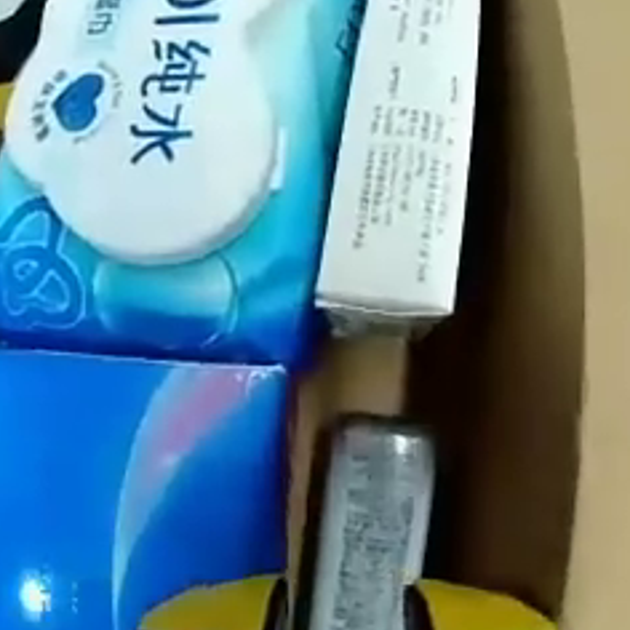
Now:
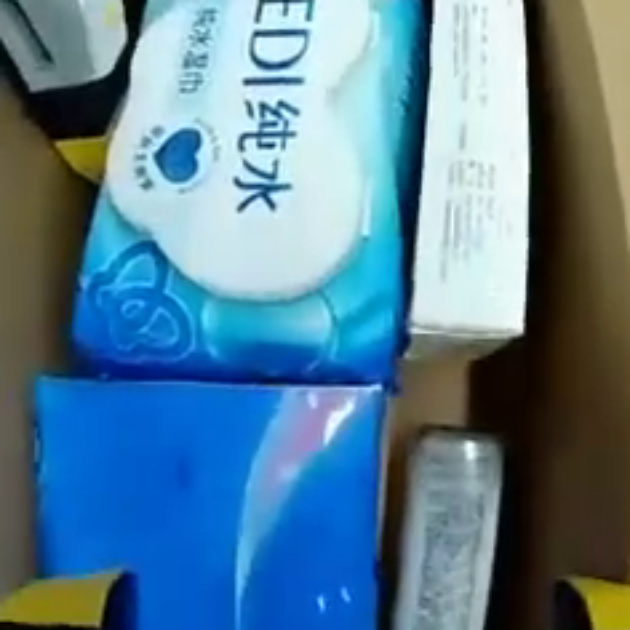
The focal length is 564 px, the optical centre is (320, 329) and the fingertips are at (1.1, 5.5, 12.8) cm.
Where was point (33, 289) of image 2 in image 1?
out of view
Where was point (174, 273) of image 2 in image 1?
[67, 232]
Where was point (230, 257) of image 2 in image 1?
[120, 212]
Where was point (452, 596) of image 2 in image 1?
[374, 607]
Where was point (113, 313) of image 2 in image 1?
[6, 274]
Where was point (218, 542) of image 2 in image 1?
[95, 536]
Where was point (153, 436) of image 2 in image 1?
[35, 412]
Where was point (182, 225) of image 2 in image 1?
[74, 177]
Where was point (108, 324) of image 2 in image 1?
[0, 286]
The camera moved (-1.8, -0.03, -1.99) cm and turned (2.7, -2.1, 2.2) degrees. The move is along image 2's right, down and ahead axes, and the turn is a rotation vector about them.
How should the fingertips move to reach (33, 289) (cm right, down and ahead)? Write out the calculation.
Match in image 1: out of view, so can't triangulate
Estimated depth ≈ 15.6 cm
Right of the camera ≈ -8.8 cm
Down from the camera ≈ -1.2 cm
From the fingertips = (right, down, depth) - fingertips = (-8.8, -1.2, 15.6) - (1.1, 5.5, 12.8) = (-9.9, -6.7, 2.8) cm
Between the fingers? no
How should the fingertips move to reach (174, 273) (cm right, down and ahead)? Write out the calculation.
Match in image 1: (67, 232)
Lens distortion: too large to triangulate
Estimated depth ≈ 14.9 cm
Right of the camera = (x - centre x) × depth / focal length = (174 - 320) × 14.9 / 564 = -3.9 cm
Down from the camera = (y - centre y) × depth / focal length = (273 - 329) × 14.9 / 564 = -1.5 cm
From the fingertips = (right, down, depth) - fingertips = (-3.9, -1.5, 14.9) - (1.1, 5.5, 12.8) = (-5.0, -7.0, 2.1) cm
Between the fingers? no
